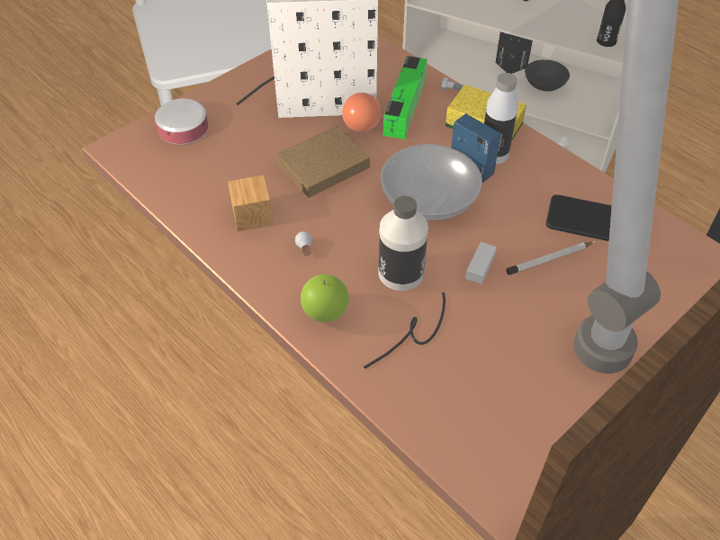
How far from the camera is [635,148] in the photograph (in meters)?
0.832

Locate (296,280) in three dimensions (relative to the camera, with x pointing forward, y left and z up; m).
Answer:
(1.161, 0.092, -0.015)

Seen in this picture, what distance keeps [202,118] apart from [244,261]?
299 millimetres

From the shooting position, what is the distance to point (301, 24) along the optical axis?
1250 millimetres

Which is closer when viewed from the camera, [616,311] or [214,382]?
[616,311]

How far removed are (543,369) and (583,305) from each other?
0.128 meters

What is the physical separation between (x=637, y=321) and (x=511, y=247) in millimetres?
209

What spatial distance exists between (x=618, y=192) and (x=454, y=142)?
0.436 meters

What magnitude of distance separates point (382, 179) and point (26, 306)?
1414 millimetres

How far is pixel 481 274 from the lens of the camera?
3.748ft

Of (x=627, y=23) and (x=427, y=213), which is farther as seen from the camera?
(x=427, y=213)

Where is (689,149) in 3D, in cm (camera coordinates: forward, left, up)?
(264.9, -108.5, 39.5)

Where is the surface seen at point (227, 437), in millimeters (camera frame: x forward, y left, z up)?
(1986, 327, -414)

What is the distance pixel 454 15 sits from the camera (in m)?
2.257

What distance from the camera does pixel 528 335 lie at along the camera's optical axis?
1100 millimetres

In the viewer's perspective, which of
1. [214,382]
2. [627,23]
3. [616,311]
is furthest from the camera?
[214,382]

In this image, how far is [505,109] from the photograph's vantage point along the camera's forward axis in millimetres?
1231

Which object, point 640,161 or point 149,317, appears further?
point 149,317

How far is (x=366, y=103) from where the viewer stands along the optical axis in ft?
4.324

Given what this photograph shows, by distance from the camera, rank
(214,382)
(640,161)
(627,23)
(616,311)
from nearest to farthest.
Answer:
(627,23)
(640,161)
(616,311)
(214,382)

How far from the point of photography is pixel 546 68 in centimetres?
247.5

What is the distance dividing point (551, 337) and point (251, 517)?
103.3cm

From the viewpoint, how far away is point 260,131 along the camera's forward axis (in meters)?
1.367
